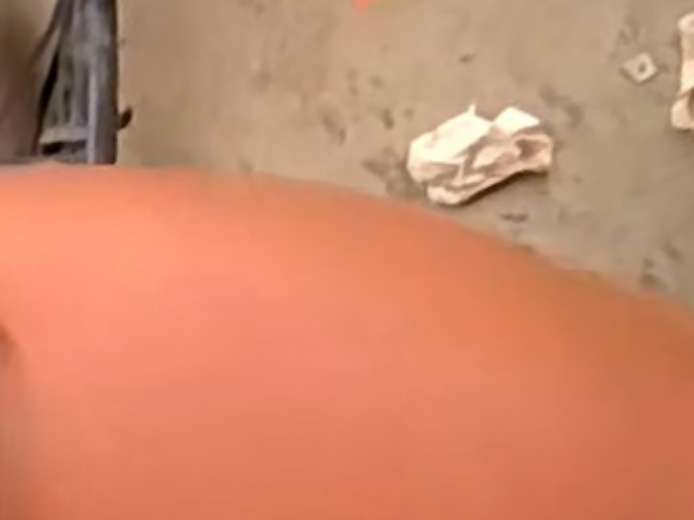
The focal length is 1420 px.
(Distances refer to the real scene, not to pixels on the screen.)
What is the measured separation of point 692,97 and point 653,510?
71.7cm

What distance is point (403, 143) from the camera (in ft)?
2.835

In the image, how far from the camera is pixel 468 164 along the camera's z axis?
841mm

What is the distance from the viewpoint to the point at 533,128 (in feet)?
2.809

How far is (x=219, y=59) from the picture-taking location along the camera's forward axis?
0.904 m

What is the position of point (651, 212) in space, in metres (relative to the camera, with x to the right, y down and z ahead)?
(0.183, -0.028, 0.848)

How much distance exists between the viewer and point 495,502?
178 mm

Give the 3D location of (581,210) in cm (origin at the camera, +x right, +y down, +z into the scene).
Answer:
(14.1, -3.0, 84.9)

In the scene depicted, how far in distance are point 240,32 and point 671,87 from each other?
274 millimetres

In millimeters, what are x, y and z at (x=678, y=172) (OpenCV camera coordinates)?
(202, -53, 862)

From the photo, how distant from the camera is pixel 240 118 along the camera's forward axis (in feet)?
2.881

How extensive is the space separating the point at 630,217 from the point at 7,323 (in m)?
0.712

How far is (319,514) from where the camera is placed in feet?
0.574

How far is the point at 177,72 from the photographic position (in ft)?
2.946

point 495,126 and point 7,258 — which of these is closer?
point 7,258

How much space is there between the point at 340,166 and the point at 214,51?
0.116 m

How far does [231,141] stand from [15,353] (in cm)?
70.7

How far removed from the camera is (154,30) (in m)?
0.914

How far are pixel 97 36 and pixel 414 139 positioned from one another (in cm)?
19.3

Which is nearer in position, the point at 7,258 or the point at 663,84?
the point at 7,258
